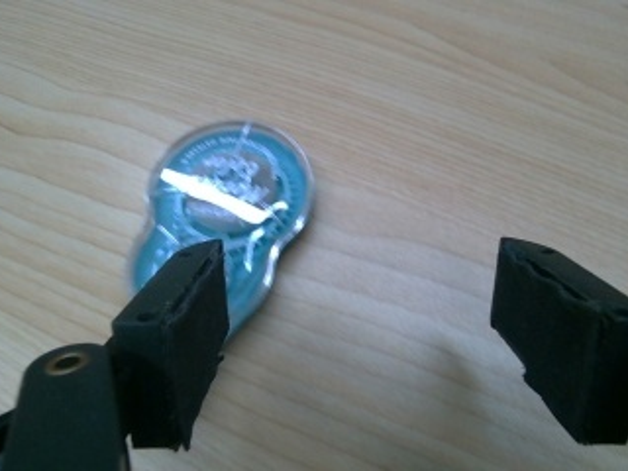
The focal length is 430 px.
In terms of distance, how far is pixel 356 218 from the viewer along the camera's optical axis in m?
0.14

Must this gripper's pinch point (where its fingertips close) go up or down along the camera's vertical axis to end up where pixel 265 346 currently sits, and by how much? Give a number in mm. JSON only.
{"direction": "down", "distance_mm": 25}

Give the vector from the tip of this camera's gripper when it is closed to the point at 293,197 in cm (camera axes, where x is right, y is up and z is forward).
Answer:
(-1.8, 1.8, 2.2)

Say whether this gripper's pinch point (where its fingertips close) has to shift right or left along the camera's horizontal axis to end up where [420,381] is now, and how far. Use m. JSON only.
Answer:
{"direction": "right", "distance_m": 0.018}

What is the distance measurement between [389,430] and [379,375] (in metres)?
0.01

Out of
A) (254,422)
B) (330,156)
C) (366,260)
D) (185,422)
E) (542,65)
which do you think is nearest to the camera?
(185,422)

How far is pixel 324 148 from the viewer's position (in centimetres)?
15.7

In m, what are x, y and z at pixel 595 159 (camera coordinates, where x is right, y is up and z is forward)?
(0.102, 0.027, 0.151)

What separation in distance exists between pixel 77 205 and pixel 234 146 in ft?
0.19

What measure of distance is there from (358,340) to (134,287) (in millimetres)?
63

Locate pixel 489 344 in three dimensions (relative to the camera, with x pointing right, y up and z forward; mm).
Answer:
(50, -31, 120)

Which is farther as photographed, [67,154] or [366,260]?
[67,154]

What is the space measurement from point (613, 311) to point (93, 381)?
76 mm

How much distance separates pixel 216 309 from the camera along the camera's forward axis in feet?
0.28

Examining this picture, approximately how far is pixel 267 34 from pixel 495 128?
10.7 centimetres

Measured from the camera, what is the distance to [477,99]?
16.7cm

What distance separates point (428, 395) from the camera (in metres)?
0.11

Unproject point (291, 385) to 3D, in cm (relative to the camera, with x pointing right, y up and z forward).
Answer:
(-0.6, -4.1, 11.6)

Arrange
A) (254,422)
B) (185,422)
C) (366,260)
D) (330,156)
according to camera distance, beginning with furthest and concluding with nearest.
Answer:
(330,156)
(366,260)
(254,422)
(185,422)

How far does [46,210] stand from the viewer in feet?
0.47

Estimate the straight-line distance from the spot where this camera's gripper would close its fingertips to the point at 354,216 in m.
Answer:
0.03

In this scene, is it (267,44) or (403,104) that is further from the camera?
(267,44)

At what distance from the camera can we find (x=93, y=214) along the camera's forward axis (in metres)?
0.14

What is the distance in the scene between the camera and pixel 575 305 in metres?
0.07

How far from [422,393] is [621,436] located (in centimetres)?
5.2

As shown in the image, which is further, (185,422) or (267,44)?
(267,44)

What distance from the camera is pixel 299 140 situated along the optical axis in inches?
6.26
